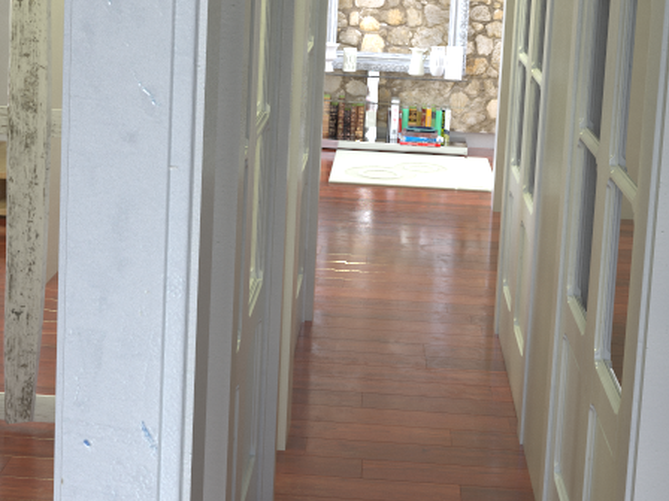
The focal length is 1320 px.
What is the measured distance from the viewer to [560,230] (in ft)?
12.1

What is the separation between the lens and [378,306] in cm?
589

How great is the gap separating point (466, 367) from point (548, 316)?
1276mm

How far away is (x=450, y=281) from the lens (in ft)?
20.7

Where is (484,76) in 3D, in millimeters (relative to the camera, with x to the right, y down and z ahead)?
(1099, -1268, 9588)

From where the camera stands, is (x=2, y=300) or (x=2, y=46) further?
(x=2, y=46)

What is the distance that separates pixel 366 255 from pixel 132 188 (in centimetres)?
546

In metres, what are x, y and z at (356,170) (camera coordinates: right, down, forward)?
(0.14, -0.53, 8.69)

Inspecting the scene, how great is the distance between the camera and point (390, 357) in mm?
5264

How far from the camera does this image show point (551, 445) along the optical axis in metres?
3.79

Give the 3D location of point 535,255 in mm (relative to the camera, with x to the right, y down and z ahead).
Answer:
(654, 15, 4338)

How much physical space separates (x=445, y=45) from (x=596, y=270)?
6608 millimetres

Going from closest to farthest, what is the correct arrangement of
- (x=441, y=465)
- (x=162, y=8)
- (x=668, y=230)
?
1. (x=162, y=8)
2. (x=668, y=230)
3. (x=441, y=465)

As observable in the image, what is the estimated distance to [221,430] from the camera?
2.59 meters

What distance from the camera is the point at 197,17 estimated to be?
1218 millimetres

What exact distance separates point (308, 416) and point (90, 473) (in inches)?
132

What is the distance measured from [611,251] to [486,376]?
212 centimetres

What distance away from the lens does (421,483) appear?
4.17 metres

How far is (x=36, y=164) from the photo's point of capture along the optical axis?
13.8 feet

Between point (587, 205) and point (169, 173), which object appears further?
point (587, 205)

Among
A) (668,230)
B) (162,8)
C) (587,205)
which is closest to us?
(162,8)

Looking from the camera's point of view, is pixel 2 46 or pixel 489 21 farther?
pixel 489 21

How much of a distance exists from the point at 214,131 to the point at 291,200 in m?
2.82
